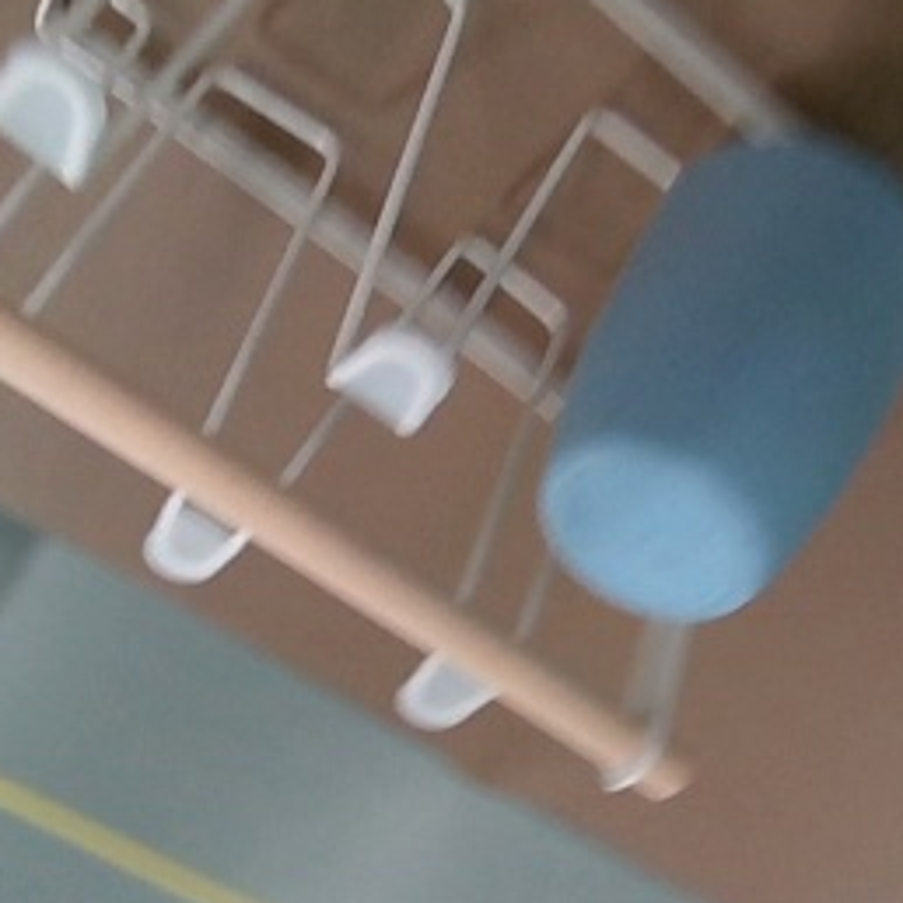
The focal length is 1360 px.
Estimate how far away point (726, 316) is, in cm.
31.0
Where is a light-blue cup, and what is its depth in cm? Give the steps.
Position in the image: (733, 379)
Edge pixels: (603, 305), (867, 451)
Apparent size = sqrt((867 - 603)**2 + (451 - 305)**2) = 302 px
Actual size ~ 7.3 cm
Distance from the camera = focal length * actual size / apparent size = 1360 * 7.3 / 302 = 32.9 cm
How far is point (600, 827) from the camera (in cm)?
70.4
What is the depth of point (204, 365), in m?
0.510
